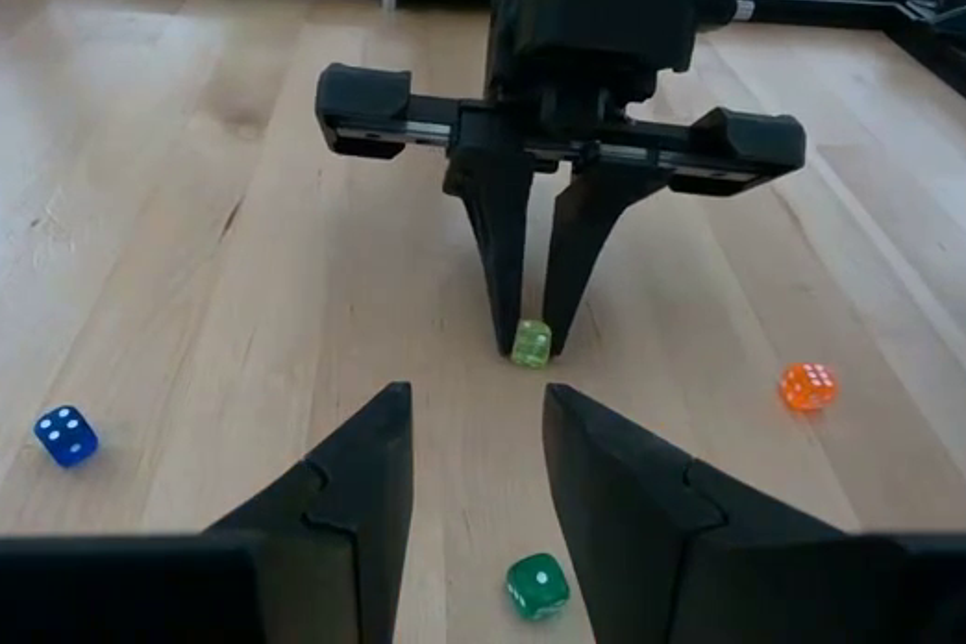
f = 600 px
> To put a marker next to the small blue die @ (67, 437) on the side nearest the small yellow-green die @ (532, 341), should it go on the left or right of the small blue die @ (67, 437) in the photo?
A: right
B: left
A
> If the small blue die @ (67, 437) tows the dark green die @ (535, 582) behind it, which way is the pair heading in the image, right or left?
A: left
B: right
A
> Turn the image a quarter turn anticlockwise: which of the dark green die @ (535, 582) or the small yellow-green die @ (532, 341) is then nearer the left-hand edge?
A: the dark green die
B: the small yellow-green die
B
